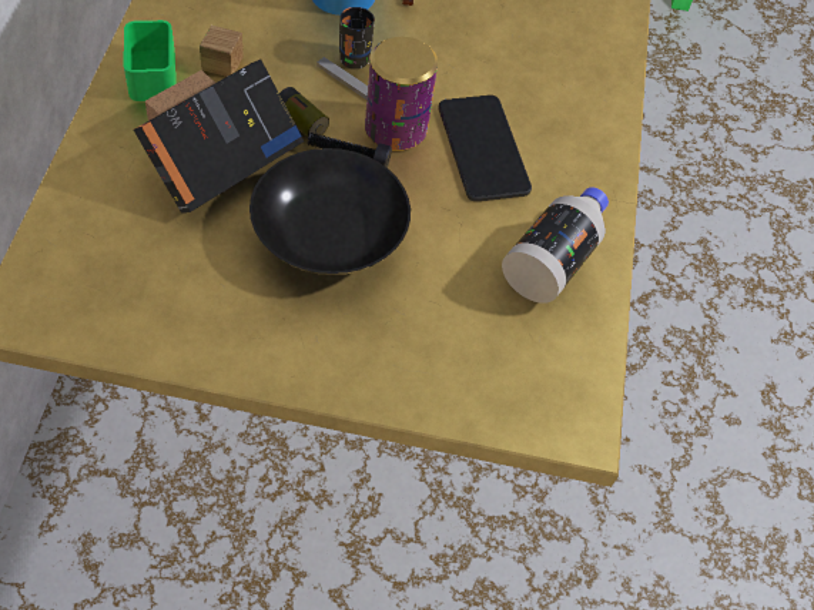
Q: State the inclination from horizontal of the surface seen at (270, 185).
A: around 55 deg
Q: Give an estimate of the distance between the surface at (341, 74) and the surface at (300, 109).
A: around 0.101 m
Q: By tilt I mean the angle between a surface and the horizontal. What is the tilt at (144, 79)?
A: around 88 deg
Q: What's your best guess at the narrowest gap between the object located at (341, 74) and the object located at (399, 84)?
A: around 0.009 m
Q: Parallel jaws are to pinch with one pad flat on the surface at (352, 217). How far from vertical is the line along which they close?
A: around 1 deg
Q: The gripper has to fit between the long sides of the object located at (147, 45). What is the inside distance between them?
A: around 0.048 m
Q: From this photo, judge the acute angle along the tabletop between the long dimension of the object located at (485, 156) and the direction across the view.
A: around 77 deg
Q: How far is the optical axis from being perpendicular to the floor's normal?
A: around 55 deg
